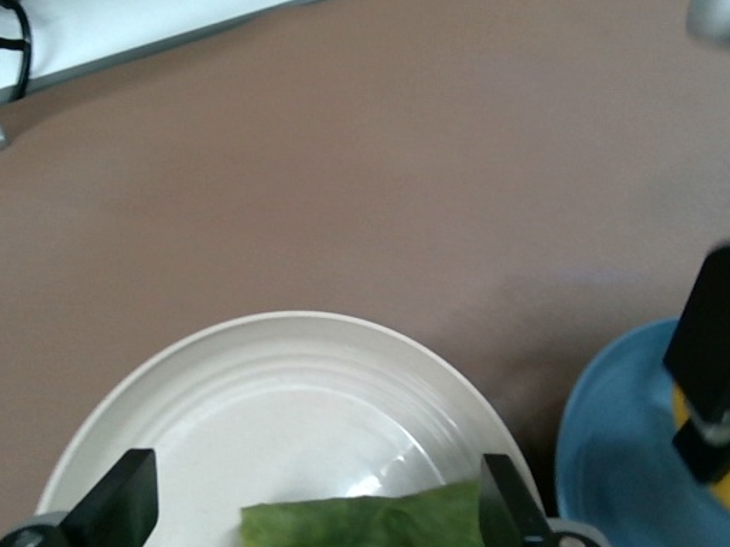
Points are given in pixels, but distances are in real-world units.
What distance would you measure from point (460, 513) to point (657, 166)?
0.947ft

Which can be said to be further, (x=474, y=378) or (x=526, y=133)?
(x=526, y=133)

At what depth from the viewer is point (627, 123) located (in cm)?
40.2

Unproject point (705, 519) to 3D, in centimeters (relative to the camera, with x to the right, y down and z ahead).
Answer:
(15.6, 11.3, 25.2)

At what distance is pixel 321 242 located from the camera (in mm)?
312

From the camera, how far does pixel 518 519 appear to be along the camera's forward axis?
0.383 feet

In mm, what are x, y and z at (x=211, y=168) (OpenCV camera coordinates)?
(-93, -64, 331)

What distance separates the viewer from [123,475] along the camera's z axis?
130 millimetres

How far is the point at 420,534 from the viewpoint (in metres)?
0.213

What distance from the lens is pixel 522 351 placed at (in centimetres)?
29.1

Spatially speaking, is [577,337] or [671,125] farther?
[671,125]

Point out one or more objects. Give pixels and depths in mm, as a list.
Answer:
- beige plate (252, 380): 254 mm

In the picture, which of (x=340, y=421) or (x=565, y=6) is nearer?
(x=340, y=421)

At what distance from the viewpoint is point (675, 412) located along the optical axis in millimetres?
219

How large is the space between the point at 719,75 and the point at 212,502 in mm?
491

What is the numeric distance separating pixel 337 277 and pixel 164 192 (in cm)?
11.4

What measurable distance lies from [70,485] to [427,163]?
26.3 cm

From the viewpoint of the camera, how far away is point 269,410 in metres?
0.251
